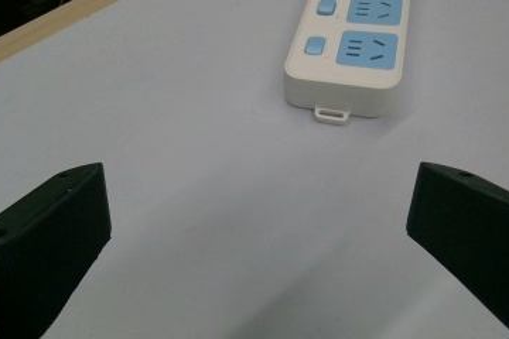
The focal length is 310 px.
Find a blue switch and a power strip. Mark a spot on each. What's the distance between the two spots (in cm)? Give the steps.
Blue switch: at (316, 41), depth ≈ 20.6 cm
Power strip: at (342, 67), depth ≈ 19.1 cm
Offset across the image ≈ 2.6 cm
Depth offset = 20.6 - 19.1 = 1.5 cm
Total distance = √(offset across the image² + depth offset²) = √(2.6² + 1.5²) = 3.0 cm
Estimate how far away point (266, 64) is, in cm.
24.6
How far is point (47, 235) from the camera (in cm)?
6.5
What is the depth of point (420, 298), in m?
0.15
